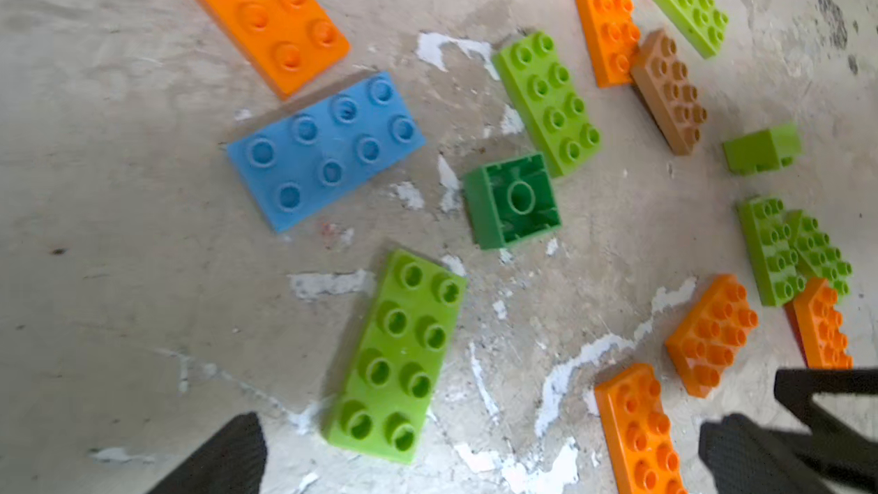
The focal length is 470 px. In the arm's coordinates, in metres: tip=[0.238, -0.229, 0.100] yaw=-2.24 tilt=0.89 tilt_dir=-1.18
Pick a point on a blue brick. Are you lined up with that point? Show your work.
Blue brick: at (328, 151)
Spot straight below the gripper: (377, 394)
Offset right in the picture: about -0.023 m
Offset up in the picture: about 0.077 m
Picture right, in the arm's axes = (cos(yaw), sin(yaw)) = (cos(-2.24), sin(-2.24)) = (-0.620, -0.784)
Picture up, in the arm's axes = (-sin(yaw), cos(yaw)) = (0.784, -0.620)
Move = offset right * picture right + offset up * picture up = -0.023 * (-0.620, -0.784) + 0.077 * (0.784, -0.620) = (0.075, -0.030) m
Goal = tip + move = (0.238, -0.229) + (0.075, -0.030) = (0.313, -0.259) m
Length of the move = sqrt(0.075^2 + (-0.030)^2) = 0.081 m
Lined up (within 0.02 m)? 0.081 >= 0.02, so no
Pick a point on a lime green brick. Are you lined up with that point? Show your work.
Lime green brick: at (395, 356)
Spot straight below the gripper: (377, 394)
Offset right in the picture: about 0.006 m
Offset up in the picture: about 0.011 m
Picture right, in the arm's axes = (cos(yaw), sin(yaw)) = (cos(-2.24), sin(-2.24)) = (-0.620, -0.784)
Picture up, in the arm's axes = (-sin(yaw), cos(yaw)) = (0.784, -0.620)
Move = offset right * picture right + offset up * picture up = 0.006 * (-0.620, -0.784) + 0.011 * (0.784, -0.620) = (0.005, -0.012) m
Goal = tip + move = (0.238, -0.229) + (0.005, -0.012) = (0.243, -0.241) m
Length of the move = sqrt(0.005^2 + (-0.012)^2) = 0.013 m
Lined up (within 0.02 m)? 0.013 < 0.02, so yes
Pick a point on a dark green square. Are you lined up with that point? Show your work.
Dark green square: at (512, 201)
Spot straight below the gripper: (377, 394)
Offset right in the picture: about 0.053 m
Offset up in the picture: about 0.069 m
Picture right, in the arm's axes = (cos(yaw), sin(yaw)) = (cos(-2.24), sin(-2.24)) = (-0.620, -0.784)
Picture up, in the arm's axes = (-sin(yaw), cos(yaw)) = (0.784, -0.620)
Move = offset right * picture right + offset up * picture up = 0.053 * (-0.620, -0.784) + 0.069 * (0.784, -0.620) = (0.021, -0.084) m
Goal = tip + move = (0.238, -0.229) + (0.021, -0.084) = (0.259, -0.313) m
Length of the move = sqrt(0.021^2 + (-0.084)^2) = 0.087 m
Lined up (within 0.02 m)? 0.087 >= 0.02, so no
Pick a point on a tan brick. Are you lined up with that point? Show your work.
Tan brick: at (670, 91)
Spot straight below the gripper: (377, 394)
Offset right in the picture: about 0.148 m
Offset up in the picture: about 0.134 m
Picture right, in the arm's axes = (cos(yaw), sin(yaw)) = (cos(-2.24), sin(-2.24)) = (-0.620, -0.784)
Picture up, in the arm's axes = (-sin(yaw), cos(yaw)) = (0.784, -0.620)
Move = offset right * picture right + offset up * picture up = 0.148 * (-0.620, -0.784) + 0.134 * (0.784, -0.620) = (0.013, -0.199) m
Goal = tip + move = (0.238, -0.229) + (0.013, -0.199) = (0.251, -0.428) m
Length of the move = sqrt(0.013^2 + (-0.199)^2) = 0.199 m
Lined up (within 0.02 m)? 0.199 >= 0.02, so no
